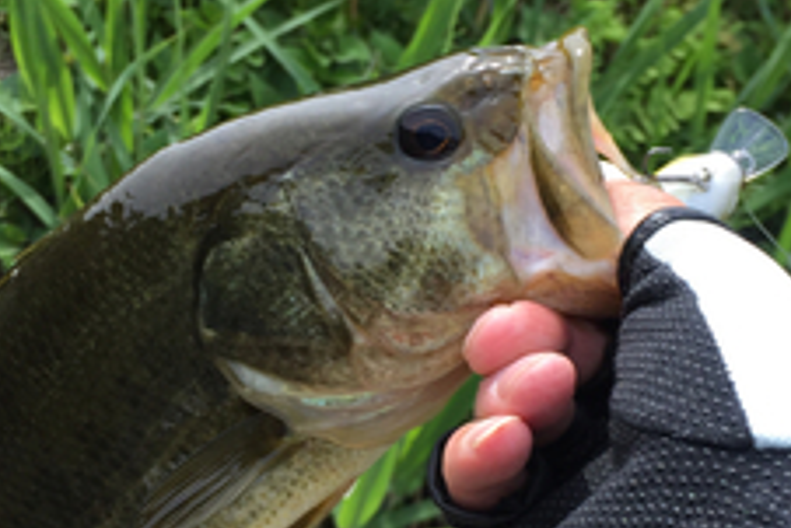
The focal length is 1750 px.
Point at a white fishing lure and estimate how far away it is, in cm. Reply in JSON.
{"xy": [726, 162], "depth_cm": 43.4}
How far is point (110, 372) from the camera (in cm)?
38.8
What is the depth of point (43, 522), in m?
0.395
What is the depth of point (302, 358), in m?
0.388
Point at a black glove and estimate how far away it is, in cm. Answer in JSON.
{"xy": [698, 484], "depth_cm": 36.6}
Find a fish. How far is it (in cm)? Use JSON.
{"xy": [169, 431], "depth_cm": 39.1}
